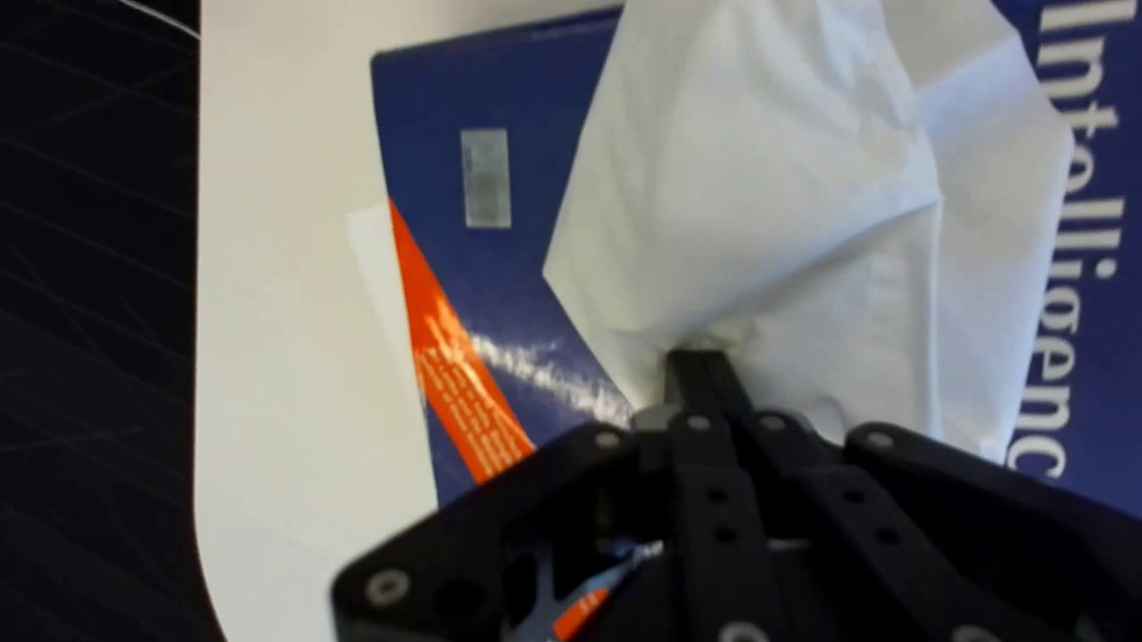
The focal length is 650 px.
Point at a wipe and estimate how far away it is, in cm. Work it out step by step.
Location: (759, 239)
Opposite edges: (575, 163), (1049, 245)
Size in pixels = √((1049 - 575)² + (245 - 163)²) = 481 px
Physical size ≈ 10.7 cm
Distance = focal length × physical size / size in pixels = 650 × 10.7 / 481 = 14.5 cm
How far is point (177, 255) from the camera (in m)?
1.473
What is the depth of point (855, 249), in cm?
14.6
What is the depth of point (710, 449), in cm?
11.7
